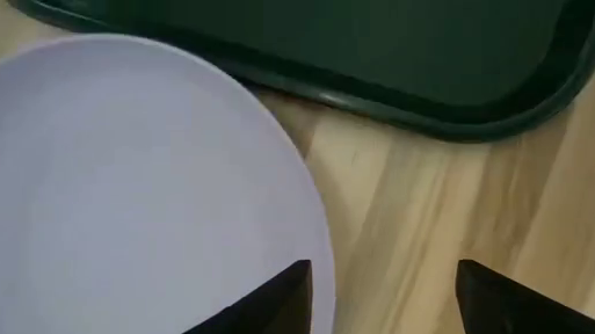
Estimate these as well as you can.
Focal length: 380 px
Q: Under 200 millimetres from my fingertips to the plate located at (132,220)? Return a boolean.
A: True
